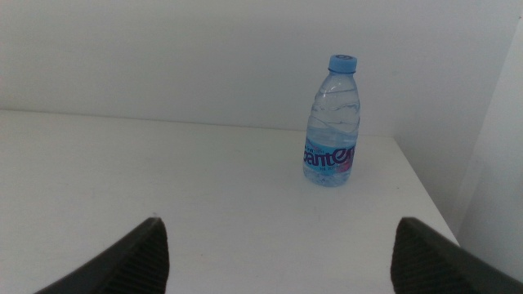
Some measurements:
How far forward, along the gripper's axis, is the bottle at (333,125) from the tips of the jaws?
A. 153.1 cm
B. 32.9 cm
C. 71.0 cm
B
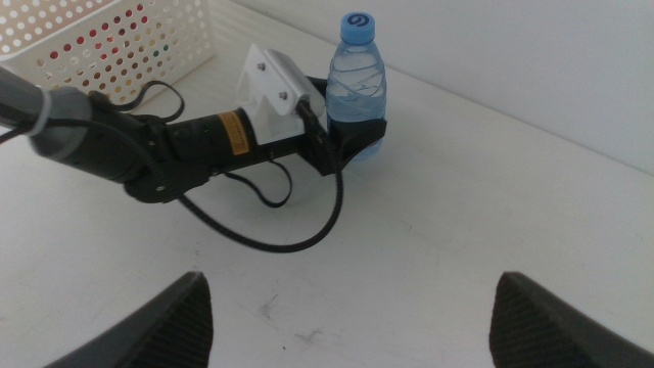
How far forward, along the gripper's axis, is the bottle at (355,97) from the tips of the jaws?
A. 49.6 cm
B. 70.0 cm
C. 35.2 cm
C
